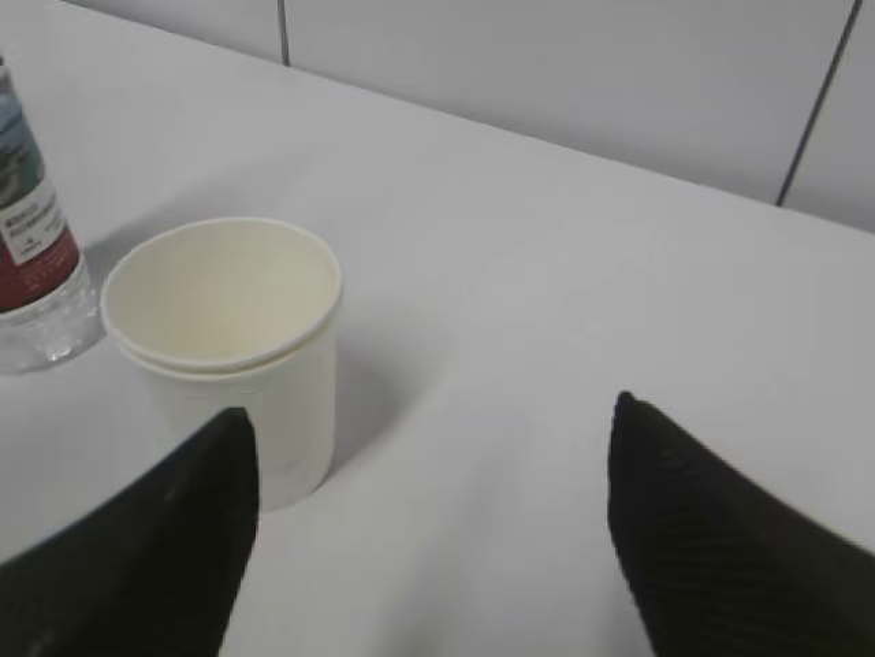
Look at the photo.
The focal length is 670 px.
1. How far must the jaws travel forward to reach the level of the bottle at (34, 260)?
roughly 0.156 m
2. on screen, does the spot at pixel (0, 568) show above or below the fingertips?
below
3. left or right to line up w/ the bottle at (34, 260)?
left
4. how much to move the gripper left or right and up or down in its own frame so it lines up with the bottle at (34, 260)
left by 0.156 m, then down by 0.022 m
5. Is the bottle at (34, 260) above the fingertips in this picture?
yes
